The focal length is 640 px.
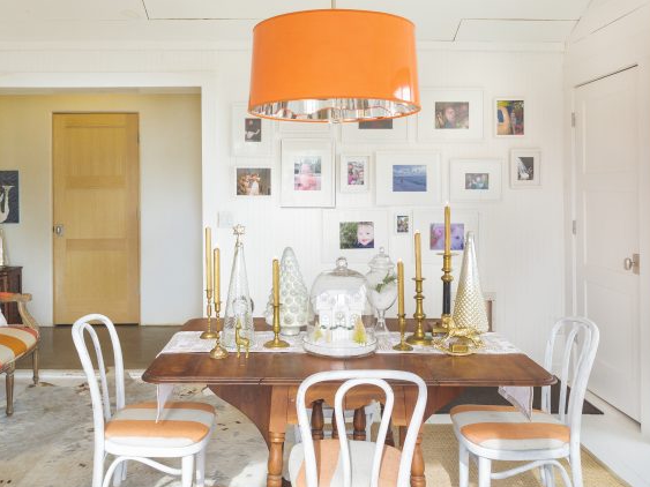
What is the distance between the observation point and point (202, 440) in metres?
2.32

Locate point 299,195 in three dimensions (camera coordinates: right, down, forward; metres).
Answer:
(-0.18, -0.34, 4.42)

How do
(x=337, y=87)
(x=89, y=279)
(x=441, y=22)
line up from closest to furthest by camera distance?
(x=337, y=87) < (x=441, y=22) < (x=89, y=279)

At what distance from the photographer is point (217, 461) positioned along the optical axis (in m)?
3.09

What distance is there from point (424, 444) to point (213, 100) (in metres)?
2.59

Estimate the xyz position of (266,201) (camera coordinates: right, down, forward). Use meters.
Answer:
(-0.42, -0.30, 4.41)

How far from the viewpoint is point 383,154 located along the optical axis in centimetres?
444

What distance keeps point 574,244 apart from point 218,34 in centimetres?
279

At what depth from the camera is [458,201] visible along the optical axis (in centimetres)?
451

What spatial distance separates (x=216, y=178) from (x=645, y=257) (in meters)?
2.63

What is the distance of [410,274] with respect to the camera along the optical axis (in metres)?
4.49

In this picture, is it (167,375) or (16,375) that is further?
(16,375)

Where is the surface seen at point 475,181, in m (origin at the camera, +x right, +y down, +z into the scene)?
(1.03, -0.44, 4.50)

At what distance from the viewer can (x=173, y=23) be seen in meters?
4.12

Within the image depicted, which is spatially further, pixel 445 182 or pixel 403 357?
pixel 445 182

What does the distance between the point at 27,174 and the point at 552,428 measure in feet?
17.0

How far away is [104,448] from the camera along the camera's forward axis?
7.45 ft

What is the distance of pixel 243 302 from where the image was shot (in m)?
2.55

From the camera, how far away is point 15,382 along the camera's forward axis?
429cm

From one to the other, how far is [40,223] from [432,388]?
15.8 ft

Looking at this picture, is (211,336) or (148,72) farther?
(148,72)

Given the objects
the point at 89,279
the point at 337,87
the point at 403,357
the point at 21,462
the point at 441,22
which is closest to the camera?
the point at 337,87

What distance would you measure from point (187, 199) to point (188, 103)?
915 mm
